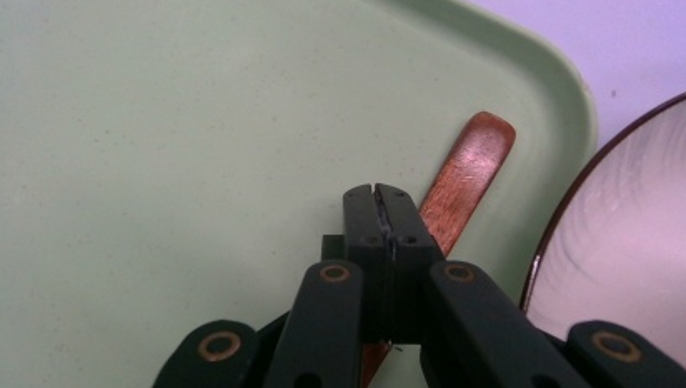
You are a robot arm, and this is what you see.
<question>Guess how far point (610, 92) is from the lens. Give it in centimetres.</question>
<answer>12.9 centimetres</answer>
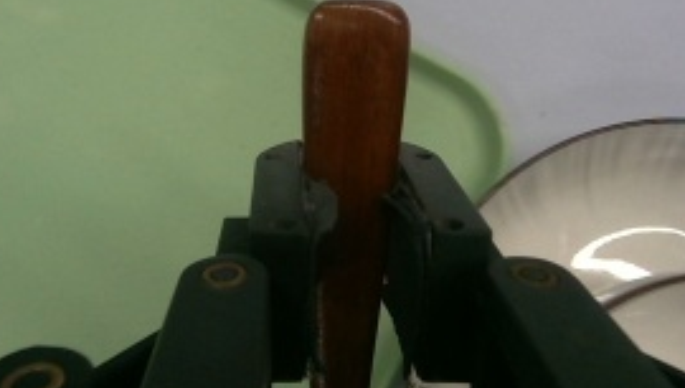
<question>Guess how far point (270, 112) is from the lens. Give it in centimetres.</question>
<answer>22.6 centimetres</answer>
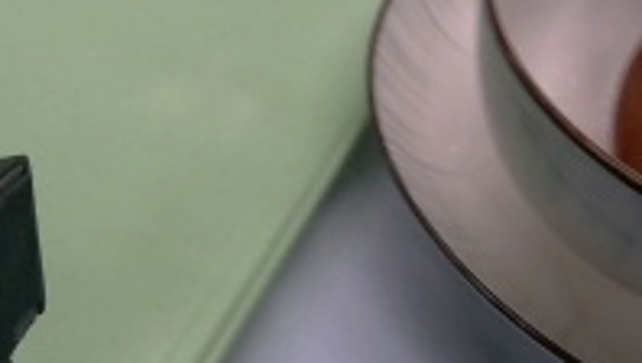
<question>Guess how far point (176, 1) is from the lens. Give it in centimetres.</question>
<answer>23.9 centimetres</answer>
